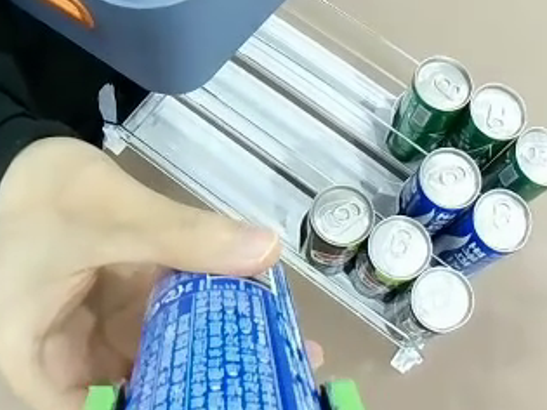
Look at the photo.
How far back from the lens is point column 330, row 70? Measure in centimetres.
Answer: 66.5
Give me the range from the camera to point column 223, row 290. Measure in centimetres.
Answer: 16.8
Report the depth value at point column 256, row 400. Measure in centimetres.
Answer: 11.4
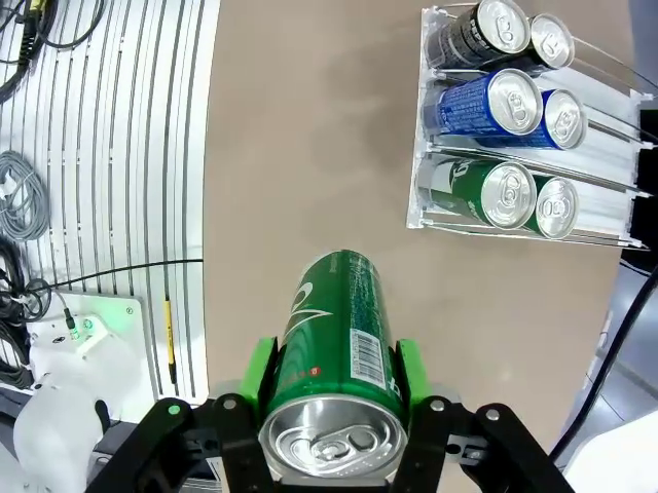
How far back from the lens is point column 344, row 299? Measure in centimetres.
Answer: 15.1
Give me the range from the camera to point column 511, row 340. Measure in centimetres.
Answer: 45.7
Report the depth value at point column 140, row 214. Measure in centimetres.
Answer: 48.7
